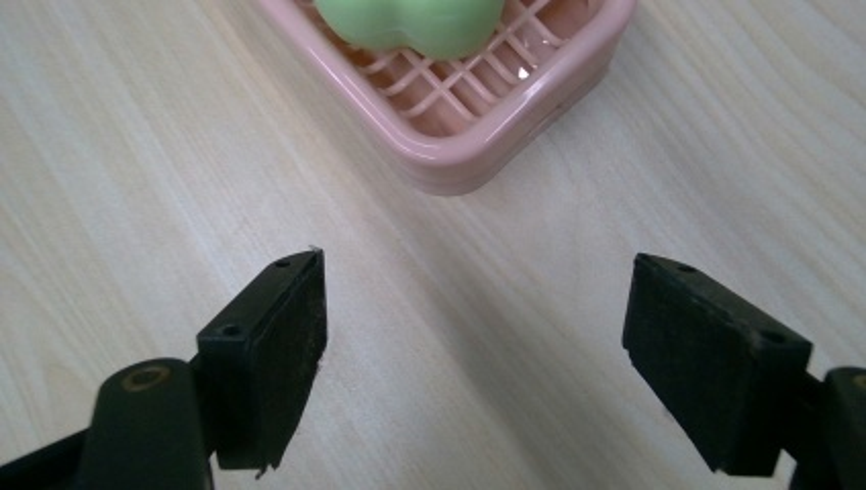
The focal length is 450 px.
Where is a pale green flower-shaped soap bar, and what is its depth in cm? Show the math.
Location: (444, 27)
Opposite edges: (333, 29), (493, 29)
Apparent span = 493 − 333 = 160 px
True span ≈ 4.3 cm
Depth = focal length × true span ÷ apparent span = 450 × 4.3 ÷ 160 = 12.1 cm
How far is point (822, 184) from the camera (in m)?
0.14
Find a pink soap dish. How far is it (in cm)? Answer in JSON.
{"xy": [452, 113], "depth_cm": 13.9}
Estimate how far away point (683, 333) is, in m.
0.08
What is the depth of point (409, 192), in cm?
15.1
